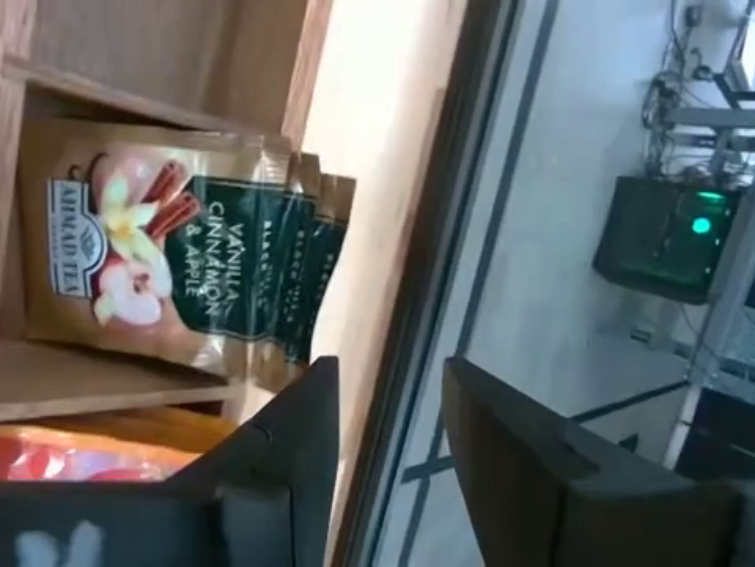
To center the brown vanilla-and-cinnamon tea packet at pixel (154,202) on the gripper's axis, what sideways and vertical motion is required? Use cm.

To center the brown vanilla-and-cinnamon tea packet at pixel (154,202) on the tool axis, the gripper moves 5.7cm left and 3.1cm up.

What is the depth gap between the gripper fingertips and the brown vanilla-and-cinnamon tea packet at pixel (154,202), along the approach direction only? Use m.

The brown vanilla-and-cinnamon tea packet at pixel (154,202) is 0.030m ahead.

